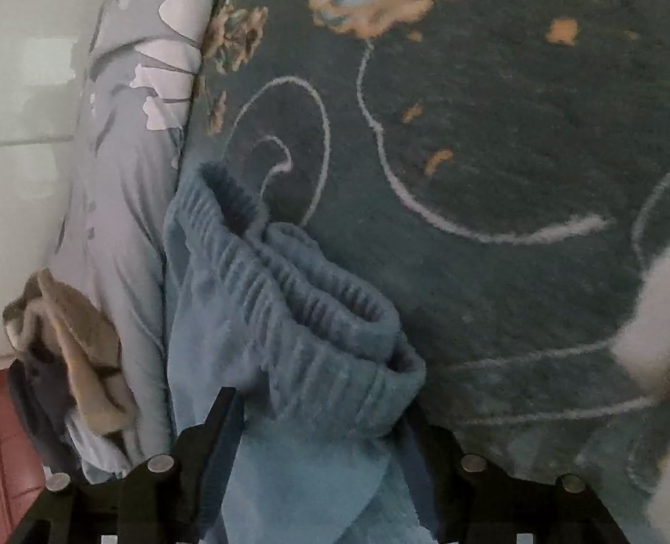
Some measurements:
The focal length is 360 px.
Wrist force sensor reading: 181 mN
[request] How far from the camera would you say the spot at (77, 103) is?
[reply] 1020 mm
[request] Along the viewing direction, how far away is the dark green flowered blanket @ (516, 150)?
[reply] 79 mm
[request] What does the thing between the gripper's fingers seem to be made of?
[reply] Soft, fleecy fabric
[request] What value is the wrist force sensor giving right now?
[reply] The wrist force sensor reads 181 mN.
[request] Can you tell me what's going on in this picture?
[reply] A black gripper is positioned over a folded blue garment with a gathered band, lying on a dark patterned blanket with other cloth items off to the left.
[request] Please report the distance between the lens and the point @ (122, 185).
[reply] 254 mm
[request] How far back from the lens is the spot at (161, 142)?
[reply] 228 mm
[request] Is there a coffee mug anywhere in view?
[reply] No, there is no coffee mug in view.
